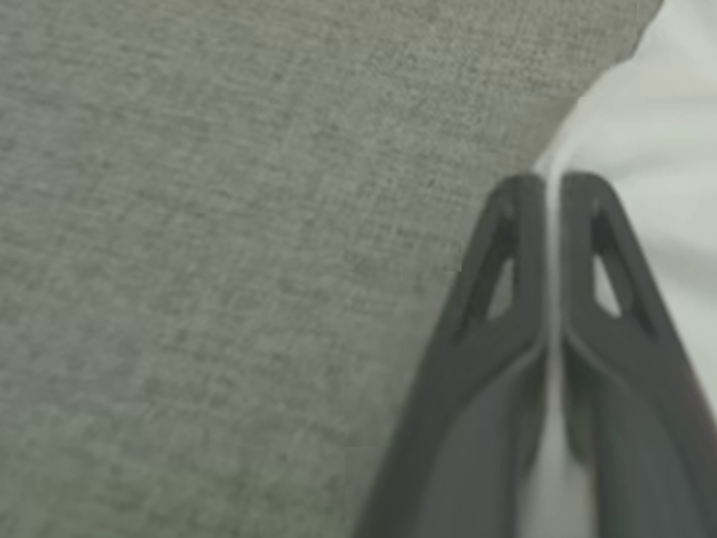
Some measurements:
Now find how far the spot at pixel 349,475 is from the spot at pixel 502,225.
Options: 0.038 m | 0.083 m
0.038 m
Verify: the spot at pixel 349,475 has smaller depth from the camera than the spot at pixel 154,181.
Options: Yes | No
Yes
Can you tell me whether the spot at pixel 37,196 or the spot at pixel 533,303 is closer to the camera?
Options: the spot at pixel 37,196 | the spot at pixel 533,303
the spot at pixel 533,303
i need the depth for the spot at pixel 203,283
Options: 0.043 m | 0.074 m | 0.128 m | 0.220 m
0.128 m
